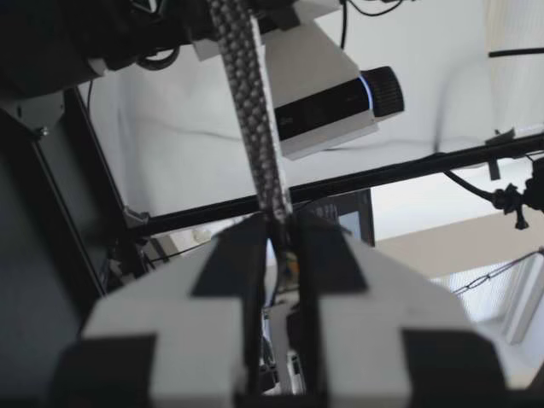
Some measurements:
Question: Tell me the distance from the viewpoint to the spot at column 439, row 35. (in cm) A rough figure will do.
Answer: 83 centimetres

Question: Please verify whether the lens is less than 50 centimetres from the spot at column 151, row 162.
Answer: nope

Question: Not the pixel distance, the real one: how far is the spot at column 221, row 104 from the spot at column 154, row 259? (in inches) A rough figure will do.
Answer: 11 inches

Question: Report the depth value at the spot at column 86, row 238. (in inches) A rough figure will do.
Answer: 27 inches

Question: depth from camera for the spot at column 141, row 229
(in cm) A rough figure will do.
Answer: 80 centimetres

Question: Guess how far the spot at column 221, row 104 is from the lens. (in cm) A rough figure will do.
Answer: 86 centimetres

